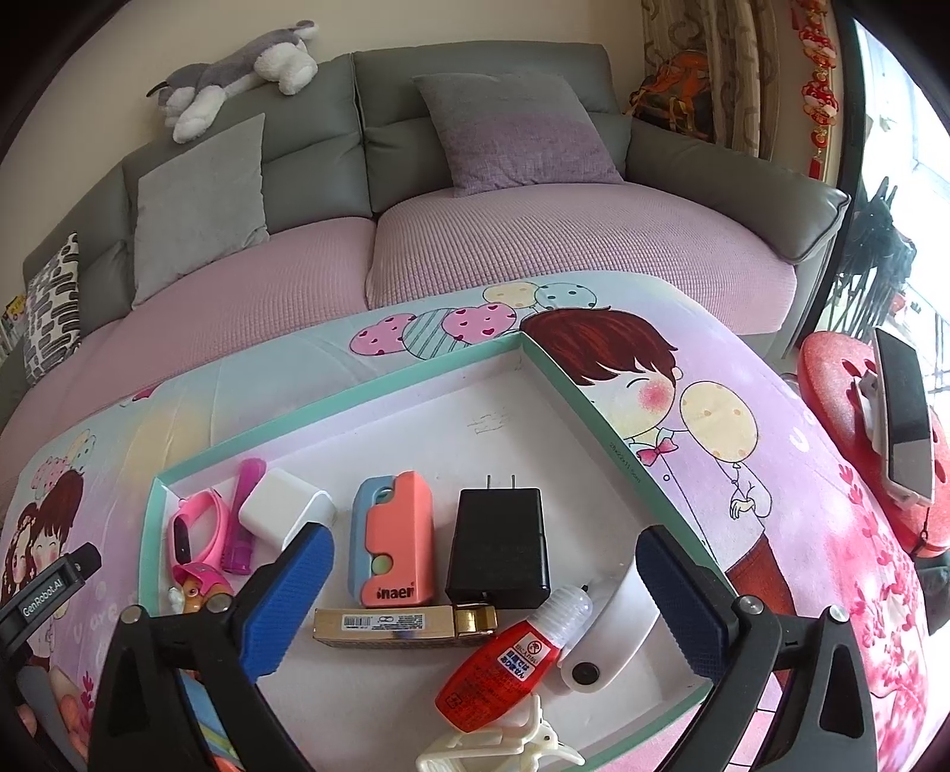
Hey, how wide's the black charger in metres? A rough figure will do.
0.04 metres

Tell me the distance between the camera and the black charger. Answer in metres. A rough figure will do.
0.14 metres

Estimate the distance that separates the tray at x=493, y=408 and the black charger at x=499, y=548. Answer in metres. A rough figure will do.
0.11 metres

